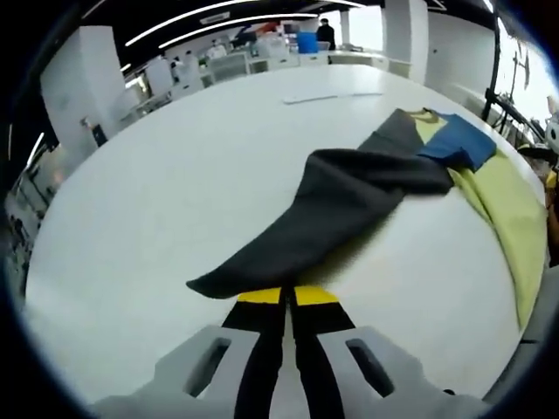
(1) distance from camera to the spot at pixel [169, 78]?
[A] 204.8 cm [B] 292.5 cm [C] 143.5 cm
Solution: C
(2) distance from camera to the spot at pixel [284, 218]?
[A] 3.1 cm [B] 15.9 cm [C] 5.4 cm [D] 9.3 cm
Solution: B
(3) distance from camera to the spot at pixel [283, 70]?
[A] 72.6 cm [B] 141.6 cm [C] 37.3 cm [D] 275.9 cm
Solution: A
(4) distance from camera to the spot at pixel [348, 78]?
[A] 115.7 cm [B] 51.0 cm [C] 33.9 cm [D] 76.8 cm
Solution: B
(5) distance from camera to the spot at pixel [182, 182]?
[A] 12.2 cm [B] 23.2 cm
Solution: B
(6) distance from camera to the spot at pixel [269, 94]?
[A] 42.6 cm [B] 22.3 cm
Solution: A
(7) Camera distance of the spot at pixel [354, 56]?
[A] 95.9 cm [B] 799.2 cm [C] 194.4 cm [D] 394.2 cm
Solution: C
